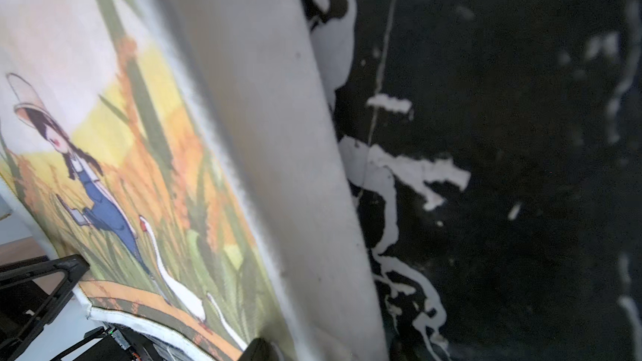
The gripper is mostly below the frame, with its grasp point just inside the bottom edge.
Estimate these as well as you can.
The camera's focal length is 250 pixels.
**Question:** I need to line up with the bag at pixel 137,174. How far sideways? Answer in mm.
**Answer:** Left by 66 mm.

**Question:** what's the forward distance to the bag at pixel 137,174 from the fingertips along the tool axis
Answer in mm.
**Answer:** 18 mm.

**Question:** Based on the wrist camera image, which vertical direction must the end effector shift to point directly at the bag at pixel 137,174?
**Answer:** Up.

